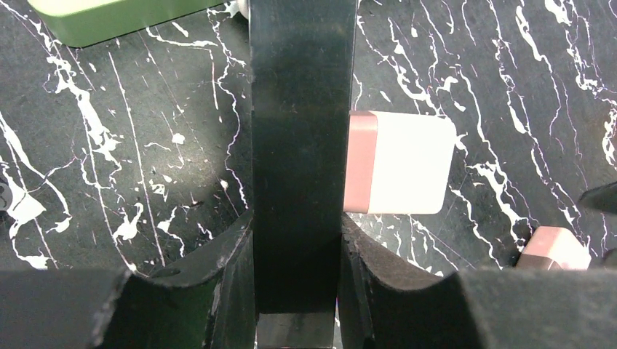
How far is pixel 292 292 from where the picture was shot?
0.379ft

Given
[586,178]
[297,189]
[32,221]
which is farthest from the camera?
[586,178]

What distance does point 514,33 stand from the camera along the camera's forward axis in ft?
0.90

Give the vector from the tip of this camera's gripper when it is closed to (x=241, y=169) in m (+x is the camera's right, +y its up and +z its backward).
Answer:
(-0.034, 0.023, -0.040)

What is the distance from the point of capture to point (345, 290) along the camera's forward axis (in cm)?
10.2

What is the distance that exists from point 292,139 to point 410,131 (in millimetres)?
50

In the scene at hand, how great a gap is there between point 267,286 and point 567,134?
0.33 m

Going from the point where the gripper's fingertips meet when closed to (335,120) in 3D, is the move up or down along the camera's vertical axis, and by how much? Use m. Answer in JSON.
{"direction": "up", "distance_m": 0.035}

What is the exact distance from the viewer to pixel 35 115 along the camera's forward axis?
0.16m

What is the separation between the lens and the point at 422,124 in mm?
122

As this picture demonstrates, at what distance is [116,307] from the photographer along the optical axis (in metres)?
0.04

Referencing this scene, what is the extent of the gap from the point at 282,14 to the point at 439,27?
210mm

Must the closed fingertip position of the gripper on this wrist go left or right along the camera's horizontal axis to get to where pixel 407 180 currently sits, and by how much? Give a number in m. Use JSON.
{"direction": "right", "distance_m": 0.044}

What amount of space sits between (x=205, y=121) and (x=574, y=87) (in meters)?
0.34

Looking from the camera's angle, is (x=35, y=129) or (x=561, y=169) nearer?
(x=35, y=129)

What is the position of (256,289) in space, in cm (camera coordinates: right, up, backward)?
(-1.7, -4.1, -11.4)

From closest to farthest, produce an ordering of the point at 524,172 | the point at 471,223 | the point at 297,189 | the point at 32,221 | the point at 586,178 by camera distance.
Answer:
the point at 297,189 < the point at 32,221 < the point at 471,223 < the point at 524,172 < the point at 586,178

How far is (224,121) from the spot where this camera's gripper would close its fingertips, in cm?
7.8

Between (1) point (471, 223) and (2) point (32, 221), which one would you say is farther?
(1) point (471, 223)

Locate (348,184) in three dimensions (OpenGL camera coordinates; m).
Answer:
(0.018, -0.003, -0.123)

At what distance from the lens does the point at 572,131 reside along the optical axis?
0.960 feet

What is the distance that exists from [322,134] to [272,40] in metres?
0.03

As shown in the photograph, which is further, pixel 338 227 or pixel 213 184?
pixel 213 184

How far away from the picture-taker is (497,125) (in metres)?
0.26

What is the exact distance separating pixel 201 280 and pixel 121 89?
0.481 ft

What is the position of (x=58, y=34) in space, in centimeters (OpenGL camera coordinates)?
(-12.1, 7.1, -15.4)

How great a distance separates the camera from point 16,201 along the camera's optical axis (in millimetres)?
152
